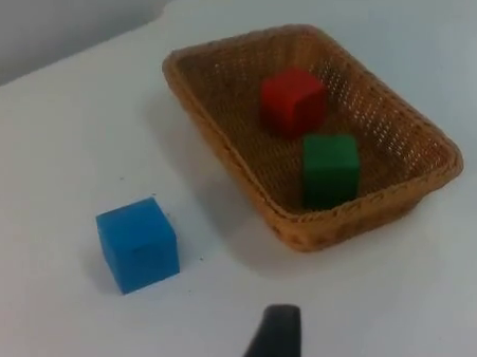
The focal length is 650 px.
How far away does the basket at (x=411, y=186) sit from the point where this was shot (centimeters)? 54.6 centimeters
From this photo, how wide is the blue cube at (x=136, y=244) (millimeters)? 61 millimeters
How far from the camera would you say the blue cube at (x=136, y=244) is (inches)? 19.9 inches
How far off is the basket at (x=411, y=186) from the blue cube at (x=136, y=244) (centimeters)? 23.0 centimeters
